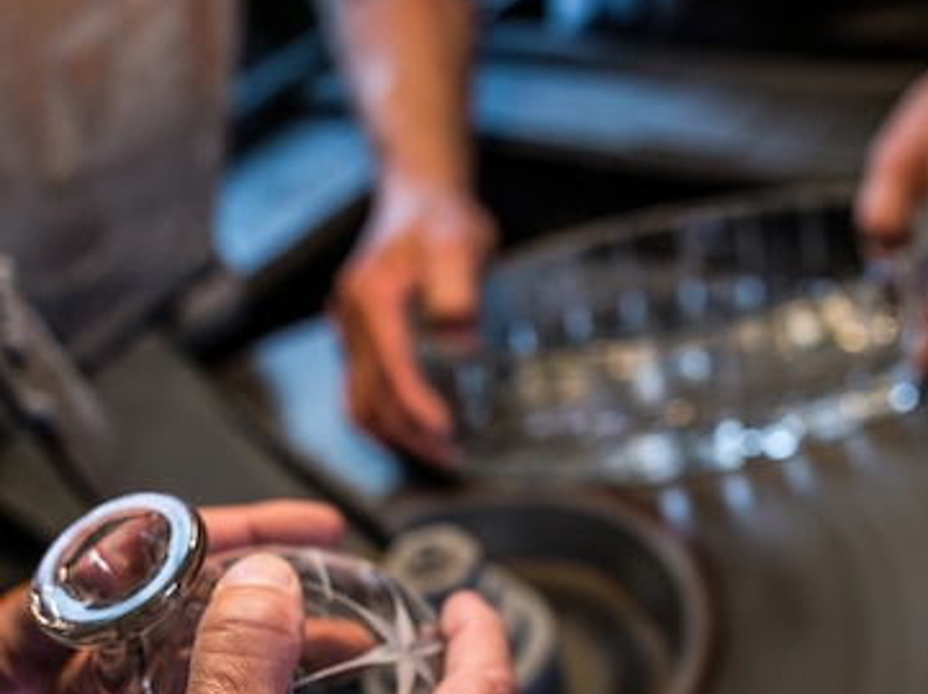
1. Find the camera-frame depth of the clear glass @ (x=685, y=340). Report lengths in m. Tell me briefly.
The clear glass @ (x=685, y=340) sits about 1.33 metres away.
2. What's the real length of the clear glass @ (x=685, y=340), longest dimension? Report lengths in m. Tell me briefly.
close to 0.27 metres
